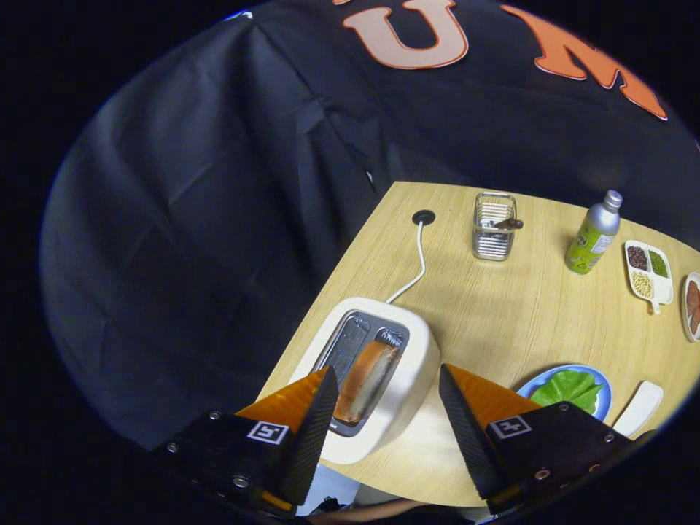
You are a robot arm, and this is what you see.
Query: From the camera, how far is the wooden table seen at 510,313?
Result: 12.9 inches
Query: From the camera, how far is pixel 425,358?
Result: 8.3 inches
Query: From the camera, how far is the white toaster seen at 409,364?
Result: 8.1 inches
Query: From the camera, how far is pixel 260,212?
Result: 29.0 inches
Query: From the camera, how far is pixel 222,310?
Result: 26.7 inches
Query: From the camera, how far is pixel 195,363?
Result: 22.8 inches
